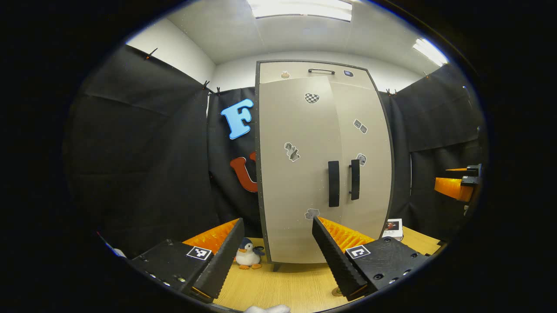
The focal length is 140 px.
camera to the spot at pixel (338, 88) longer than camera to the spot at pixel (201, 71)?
no
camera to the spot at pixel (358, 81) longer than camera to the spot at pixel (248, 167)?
no
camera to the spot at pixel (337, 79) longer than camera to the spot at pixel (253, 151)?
no
